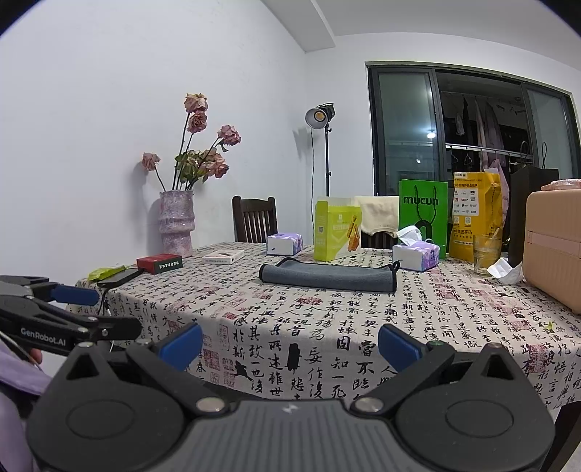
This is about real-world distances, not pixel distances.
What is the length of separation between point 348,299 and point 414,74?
2.57 meters

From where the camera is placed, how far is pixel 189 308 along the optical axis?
443mm

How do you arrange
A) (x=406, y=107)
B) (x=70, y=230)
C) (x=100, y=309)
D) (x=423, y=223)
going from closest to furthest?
(x=100, y=309)
(x=70, y=230)
(x=423, y=223)
(x=406, y=107)

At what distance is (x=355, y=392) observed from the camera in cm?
33.7

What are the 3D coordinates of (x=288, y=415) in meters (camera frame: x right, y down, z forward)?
(-0.001, 0.033, 0.052)

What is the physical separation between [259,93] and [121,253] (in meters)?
1.34

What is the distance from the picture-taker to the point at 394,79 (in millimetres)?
2018

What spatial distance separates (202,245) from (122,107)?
70.3cm

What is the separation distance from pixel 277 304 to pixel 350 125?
221.8 centimetres

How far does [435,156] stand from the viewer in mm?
2067

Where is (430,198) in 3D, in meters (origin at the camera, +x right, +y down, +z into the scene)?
(0.474, -0.214, 0.819)

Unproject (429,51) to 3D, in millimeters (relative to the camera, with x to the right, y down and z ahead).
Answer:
(1312, -2016, 1737)

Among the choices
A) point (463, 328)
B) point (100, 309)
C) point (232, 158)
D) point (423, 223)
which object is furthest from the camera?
point (232, 158)

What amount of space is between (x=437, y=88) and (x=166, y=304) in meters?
2.71

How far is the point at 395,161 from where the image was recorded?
7.380ft

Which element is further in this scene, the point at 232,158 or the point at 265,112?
the point at 265,112

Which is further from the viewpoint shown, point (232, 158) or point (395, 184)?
point (395, 184)

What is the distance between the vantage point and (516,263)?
2.067 feet

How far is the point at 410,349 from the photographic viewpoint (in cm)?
9.8

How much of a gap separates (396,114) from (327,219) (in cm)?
202.2

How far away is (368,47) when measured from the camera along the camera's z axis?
1946mm

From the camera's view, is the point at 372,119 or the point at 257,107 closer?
the point at 257,107

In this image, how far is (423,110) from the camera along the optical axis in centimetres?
200.5
